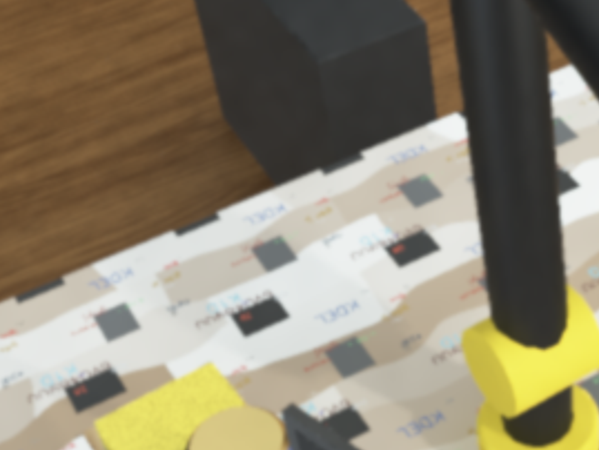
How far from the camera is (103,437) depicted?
1.19 meters

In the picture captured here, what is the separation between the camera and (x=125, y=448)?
1177mm

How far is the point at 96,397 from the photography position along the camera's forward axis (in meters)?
1.40

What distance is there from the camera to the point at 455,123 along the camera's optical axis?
1.62m

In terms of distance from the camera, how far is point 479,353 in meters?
1.18

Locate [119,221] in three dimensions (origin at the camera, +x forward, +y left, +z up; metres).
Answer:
(2.530, 0.293, 0.004)

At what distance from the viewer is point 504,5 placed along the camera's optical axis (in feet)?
3.12

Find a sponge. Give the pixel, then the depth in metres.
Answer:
[163,426], 1.187 metres

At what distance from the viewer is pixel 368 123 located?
2112 millimetres

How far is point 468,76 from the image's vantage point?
100.3 cm
